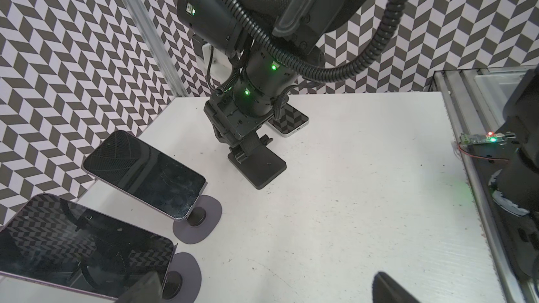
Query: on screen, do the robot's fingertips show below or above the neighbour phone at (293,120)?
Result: The robot's fingertips appear below the neighbour phone at (293,120) in the photo.
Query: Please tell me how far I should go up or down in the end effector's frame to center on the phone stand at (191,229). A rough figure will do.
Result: Move the gripper 17 cm down.
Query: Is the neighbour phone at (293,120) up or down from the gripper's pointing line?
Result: It's down.
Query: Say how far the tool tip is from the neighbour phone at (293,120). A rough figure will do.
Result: Close to 40 cm.
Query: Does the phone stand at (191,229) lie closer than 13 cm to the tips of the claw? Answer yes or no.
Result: No
